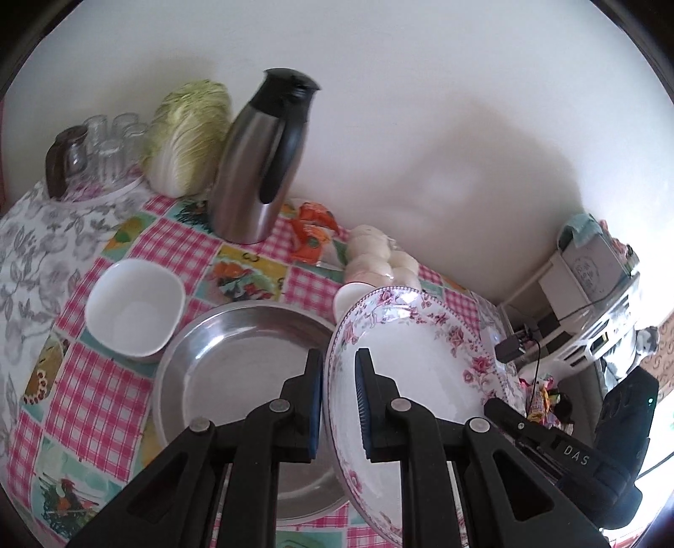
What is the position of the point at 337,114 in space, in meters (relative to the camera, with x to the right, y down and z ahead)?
(0.003, -0.335, 0.415)

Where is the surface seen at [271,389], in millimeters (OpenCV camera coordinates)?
(-70, 107, 259)

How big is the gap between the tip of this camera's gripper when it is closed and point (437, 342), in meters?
0.106

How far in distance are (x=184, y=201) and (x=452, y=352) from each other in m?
0.476

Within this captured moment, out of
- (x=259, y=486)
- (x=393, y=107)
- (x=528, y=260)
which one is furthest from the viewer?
(x=528, y=260)

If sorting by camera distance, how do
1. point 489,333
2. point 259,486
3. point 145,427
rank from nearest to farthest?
point 259,486
point 145,427
point 489,333

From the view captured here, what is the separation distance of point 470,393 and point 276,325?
218 millimetres

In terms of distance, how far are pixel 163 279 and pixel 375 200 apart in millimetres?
461

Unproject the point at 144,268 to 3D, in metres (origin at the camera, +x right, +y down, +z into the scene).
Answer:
(-0.217, -0.024, 0.234)

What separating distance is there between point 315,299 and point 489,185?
0.483 m

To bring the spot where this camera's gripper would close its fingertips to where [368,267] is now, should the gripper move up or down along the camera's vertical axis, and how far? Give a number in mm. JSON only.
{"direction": "up", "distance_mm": 70}

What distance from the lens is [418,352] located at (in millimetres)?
187

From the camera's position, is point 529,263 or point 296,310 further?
point 529,263

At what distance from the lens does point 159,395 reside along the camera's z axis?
0.173m

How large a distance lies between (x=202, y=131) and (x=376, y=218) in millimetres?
422

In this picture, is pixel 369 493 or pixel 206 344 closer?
pixel 369 493

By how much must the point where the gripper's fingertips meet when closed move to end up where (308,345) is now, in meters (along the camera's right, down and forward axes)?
(-0.032, 0.032, 0.172)

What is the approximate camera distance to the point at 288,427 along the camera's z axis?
0.071 m

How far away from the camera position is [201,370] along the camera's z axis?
23.1 cm

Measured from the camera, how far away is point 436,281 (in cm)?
61.5

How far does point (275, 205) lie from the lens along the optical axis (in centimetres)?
38.5

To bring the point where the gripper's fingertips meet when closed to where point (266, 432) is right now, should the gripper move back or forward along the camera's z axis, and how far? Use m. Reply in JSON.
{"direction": "back", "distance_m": 0.067}

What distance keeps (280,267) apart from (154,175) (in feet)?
0.899

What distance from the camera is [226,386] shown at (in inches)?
9.36

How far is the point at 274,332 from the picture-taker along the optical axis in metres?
0.295

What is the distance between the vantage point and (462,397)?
18.2 centimetres
